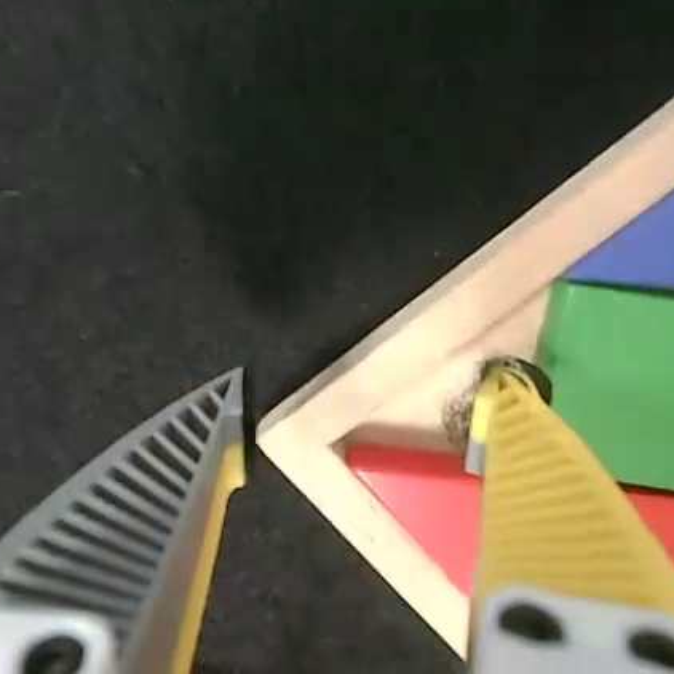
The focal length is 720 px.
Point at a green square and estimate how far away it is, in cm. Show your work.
Pixel: (652, 369)
Opposite edges: (633, 482), (663, 291)
Size in pixels = √((663 - 633)² + (482 - 291)²) = 193 px
Real size ≈ 3.5 cm
Depth = focal length × real size / size in pixels = 720 × 3.5 / 193 = 13.1 cm
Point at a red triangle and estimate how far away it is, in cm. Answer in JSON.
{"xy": [422, 486], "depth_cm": 13.3}
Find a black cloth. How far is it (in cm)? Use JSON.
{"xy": [131, 154], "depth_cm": 12.6}
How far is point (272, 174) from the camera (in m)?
0.128
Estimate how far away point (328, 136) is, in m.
0.126
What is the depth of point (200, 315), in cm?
13.6
